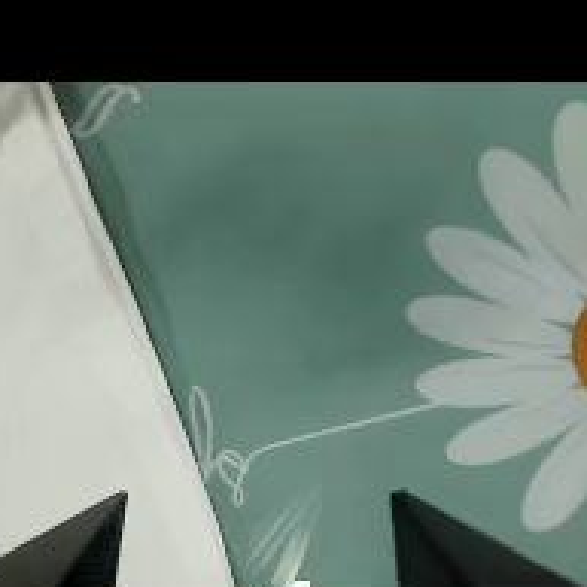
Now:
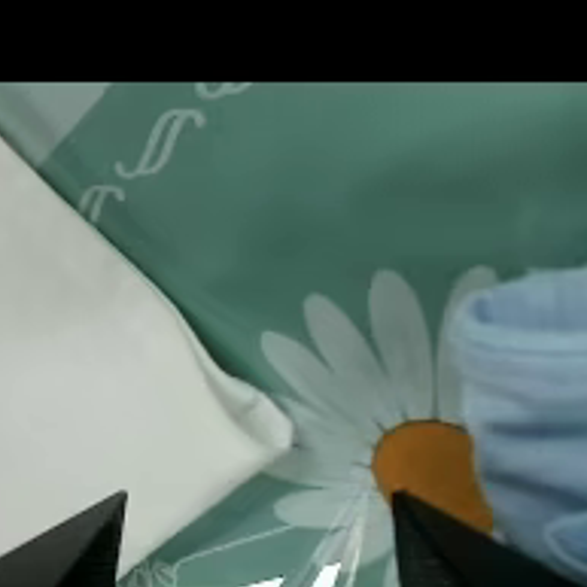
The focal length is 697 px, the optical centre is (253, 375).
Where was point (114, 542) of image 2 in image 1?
on the gripper
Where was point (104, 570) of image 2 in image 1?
on the gripper
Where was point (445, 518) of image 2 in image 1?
on the gripper
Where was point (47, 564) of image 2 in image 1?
on the gripper
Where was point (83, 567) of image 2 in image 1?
on the gripper
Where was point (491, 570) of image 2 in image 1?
on the gripper
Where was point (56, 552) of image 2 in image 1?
on the gripper
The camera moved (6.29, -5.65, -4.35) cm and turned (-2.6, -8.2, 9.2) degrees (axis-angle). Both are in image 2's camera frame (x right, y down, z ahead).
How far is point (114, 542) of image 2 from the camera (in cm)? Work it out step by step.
Same point in image 1: it moves with the camera, so can't triangulate
Estimated depth ≈ 18.3 cm
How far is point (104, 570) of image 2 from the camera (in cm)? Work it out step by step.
Same point in image 1: it moves with the camera, so can't triangulate
Estimated depth ≈ 17.6 cm
